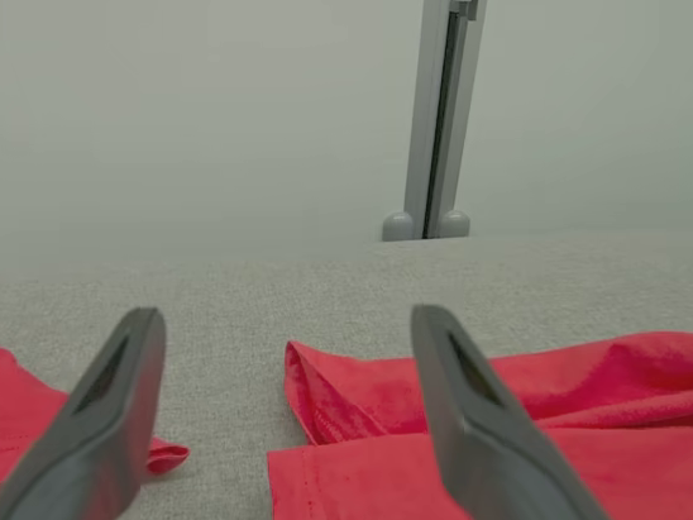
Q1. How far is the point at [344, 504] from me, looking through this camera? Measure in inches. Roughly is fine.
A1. 8

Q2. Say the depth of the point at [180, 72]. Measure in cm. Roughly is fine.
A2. 66

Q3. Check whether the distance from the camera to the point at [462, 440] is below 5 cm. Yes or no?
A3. No.

